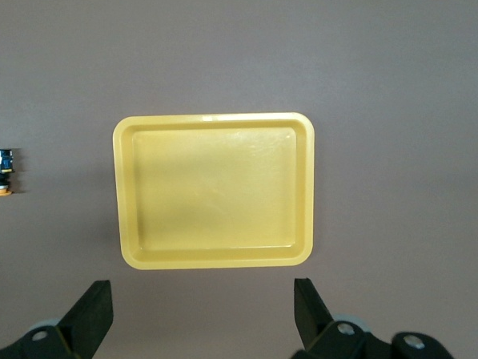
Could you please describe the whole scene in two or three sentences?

A shallow yellow rectangular tray with rounded corners sits empty on a plain grey surface. Two dark gripper fingers reach in from the bottom of the view, and a small blue, black and orange object is partly visible at the left edge.

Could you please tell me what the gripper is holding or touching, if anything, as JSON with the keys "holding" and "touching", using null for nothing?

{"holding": null, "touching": null}

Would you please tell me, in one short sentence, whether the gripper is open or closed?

The gripper is open.

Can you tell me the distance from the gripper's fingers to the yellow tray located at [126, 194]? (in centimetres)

39.3

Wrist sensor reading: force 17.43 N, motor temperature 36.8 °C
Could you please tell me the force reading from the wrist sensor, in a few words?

The force is 17.43 N.

